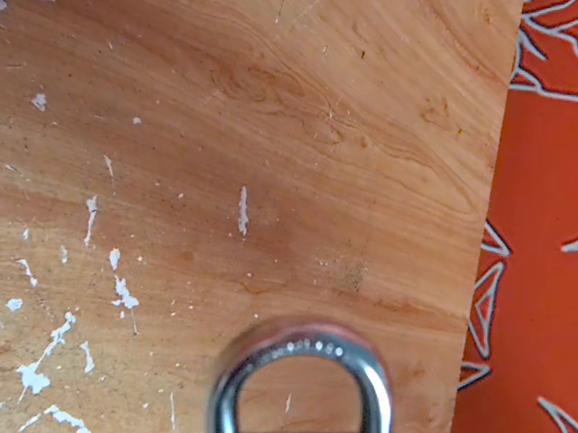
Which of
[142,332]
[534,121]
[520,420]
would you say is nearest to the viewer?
[142,332]

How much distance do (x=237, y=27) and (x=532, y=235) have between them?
1.631ft

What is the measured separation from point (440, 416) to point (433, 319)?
0.107m

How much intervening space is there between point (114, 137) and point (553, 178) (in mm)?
574

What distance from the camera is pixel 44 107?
0.258 meters

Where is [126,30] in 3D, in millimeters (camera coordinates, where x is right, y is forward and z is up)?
(-81, 283, 87)

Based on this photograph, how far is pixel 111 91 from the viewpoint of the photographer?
0.281 meters

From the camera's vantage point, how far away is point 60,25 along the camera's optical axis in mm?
258

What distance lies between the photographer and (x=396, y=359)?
52.2 cm

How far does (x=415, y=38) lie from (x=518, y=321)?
0.364m

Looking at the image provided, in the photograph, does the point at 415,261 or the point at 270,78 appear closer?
the point at 270,78

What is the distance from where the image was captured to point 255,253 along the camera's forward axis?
0.371 m

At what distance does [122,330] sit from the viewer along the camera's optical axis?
30.1cm

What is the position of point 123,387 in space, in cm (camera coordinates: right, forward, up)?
(-8.7, 30.5, -8.4)

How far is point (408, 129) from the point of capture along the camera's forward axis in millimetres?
497

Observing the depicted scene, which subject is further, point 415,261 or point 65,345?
point 415,261

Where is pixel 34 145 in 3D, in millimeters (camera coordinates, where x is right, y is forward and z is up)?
(-114, 256, 30)

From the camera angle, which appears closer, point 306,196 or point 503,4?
point 306,196

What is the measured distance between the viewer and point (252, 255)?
14.48 inches

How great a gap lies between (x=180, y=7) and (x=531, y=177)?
542 mm

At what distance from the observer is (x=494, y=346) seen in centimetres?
69.8

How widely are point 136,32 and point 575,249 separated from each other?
22.17 inches

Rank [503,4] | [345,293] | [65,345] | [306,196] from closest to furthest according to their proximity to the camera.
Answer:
[65,345]
[306,196]
[345,293]
[503,4]
